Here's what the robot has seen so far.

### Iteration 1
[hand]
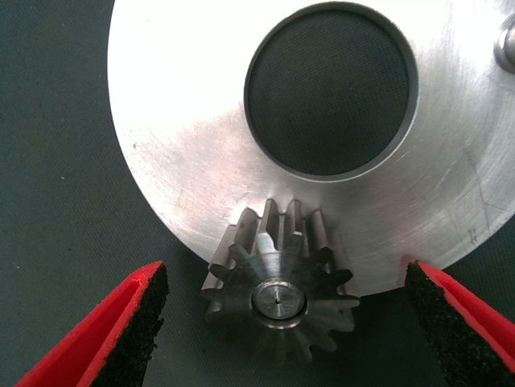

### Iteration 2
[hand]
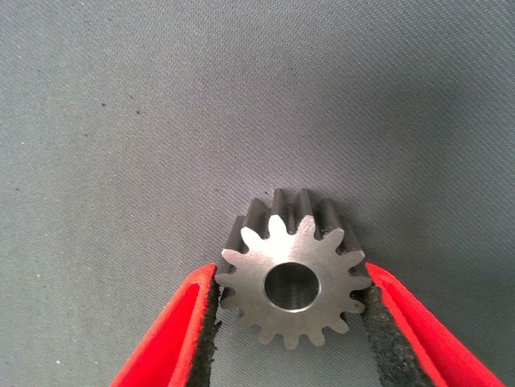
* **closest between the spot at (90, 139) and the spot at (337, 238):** the spot at (337, 238)
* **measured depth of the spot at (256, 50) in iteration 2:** 8.8 centimeters
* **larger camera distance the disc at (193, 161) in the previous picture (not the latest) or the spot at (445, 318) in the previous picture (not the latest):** the disc at (193, 161) in the previous picture (not the latest)
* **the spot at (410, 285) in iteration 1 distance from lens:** 9.8 centimeters
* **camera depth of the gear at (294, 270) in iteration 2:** 9.6 centimeters
